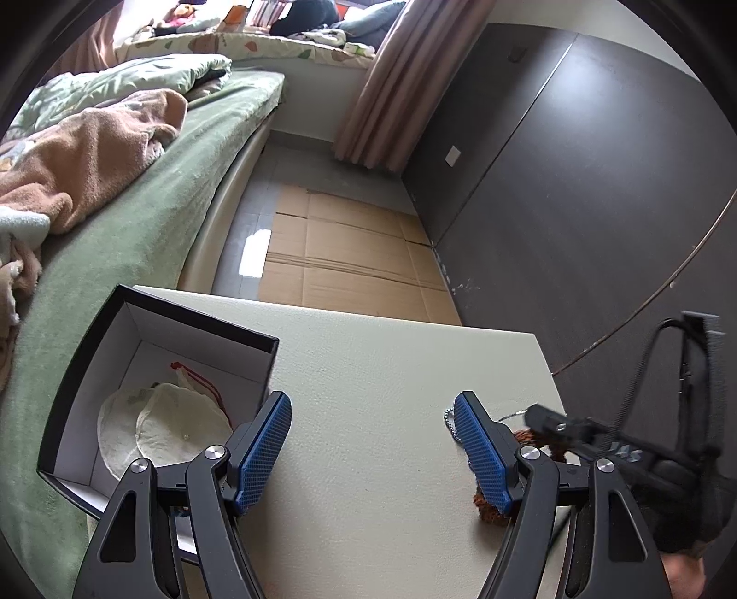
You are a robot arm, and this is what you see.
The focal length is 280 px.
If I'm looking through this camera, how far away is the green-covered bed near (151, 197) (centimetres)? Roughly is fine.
approximately 23 cm
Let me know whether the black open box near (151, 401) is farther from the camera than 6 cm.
yes
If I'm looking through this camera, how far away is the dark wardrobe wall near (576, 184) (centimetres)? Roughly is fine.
approximately 54 cm
